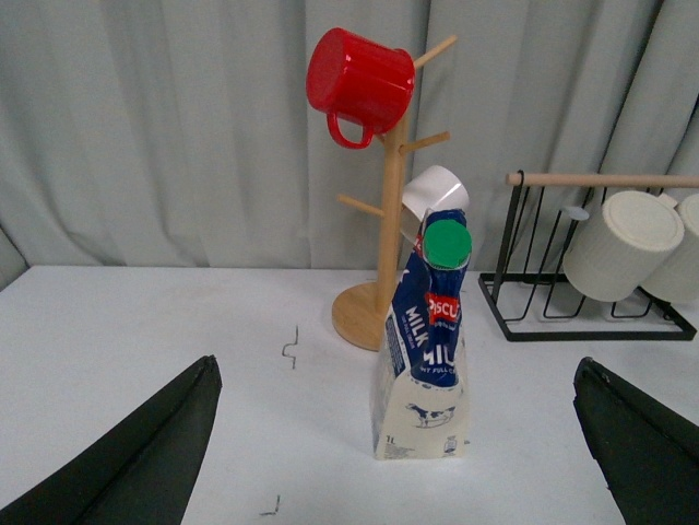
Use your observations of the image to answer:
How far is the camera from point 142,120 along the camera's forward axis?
0.49m

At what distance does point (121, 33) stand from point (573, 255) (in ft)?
1.74

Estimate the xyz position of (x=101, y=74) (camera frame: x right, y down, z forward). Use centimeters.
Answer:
(-26.2, -20.5, 45.6)

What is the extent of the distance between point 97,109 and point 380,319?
39.5 cm

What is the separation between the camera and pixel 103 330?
510 mm

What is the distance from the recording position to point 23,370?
455mm

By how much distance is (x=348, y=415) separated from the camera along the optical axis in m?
0.41

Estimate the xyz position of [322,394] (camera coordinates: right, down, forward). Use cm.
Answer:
(-2.7, 12.5, 43.6)

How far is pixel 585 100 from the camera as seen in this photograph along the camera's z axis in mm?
482

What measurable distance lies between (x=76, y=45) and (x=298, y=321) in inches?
14.69

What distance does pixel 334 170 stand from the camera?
1.702 feet

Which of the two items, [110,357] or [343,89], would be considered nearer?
[343,89]

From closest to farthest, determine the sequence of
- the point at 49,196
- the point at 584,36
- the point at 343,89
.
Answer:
the point at 343,89 → the point at 584,36 → the point at 49,196

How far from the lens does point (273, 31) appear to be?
1.450ft

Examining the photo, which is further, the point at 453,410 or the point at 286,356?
the point at 286,356

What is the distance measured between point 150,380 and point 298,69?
362mm

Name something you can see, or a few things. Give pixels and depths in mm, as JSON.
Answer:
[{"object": "milk", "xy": [426, 350], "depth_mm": 259}]

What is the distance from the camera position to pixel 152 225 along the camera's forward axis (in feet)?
1.89
